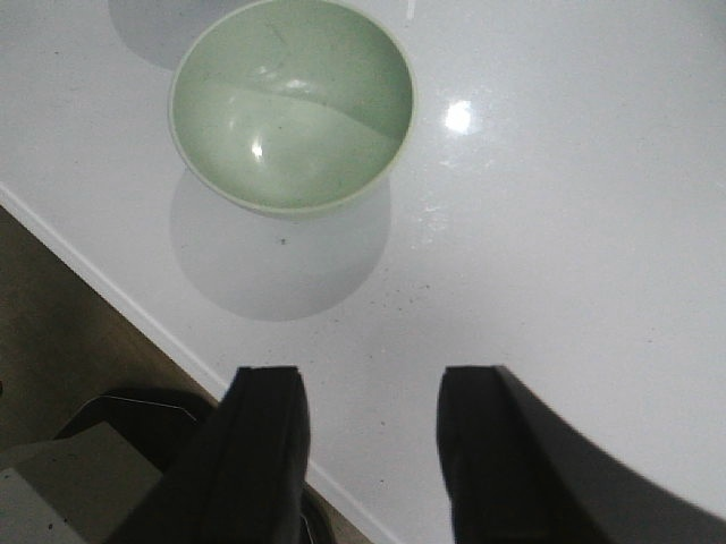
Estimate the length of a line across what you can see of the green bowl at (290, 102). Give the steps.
Real size ≈ 13.0 cm
Opposite edges: (169, 108), (412, 108)
Size in the image = 412 - 169 = 243 px
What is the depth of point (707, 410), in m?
0.31
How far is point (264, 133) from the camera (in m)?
0.36
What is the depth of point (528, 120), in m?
0.37
